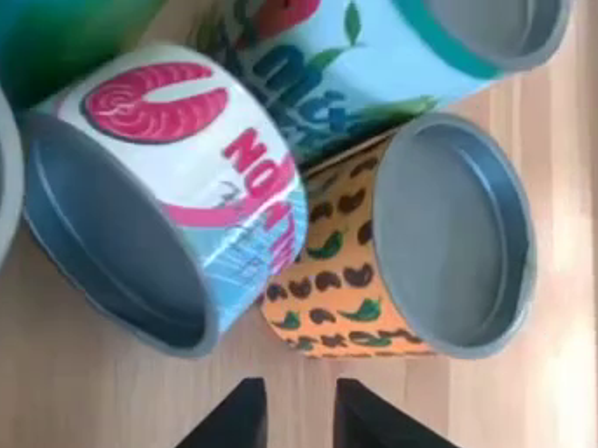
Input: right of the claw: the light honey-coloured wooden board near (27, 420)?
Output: nope
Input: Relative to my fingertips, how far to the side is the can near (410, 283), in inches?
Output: right 1.1in
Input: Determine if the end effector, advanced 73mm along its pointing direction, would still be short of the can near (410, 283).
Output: nope
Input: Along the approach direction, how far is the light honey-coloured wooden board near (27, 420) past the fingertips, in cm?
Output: 2.7cm
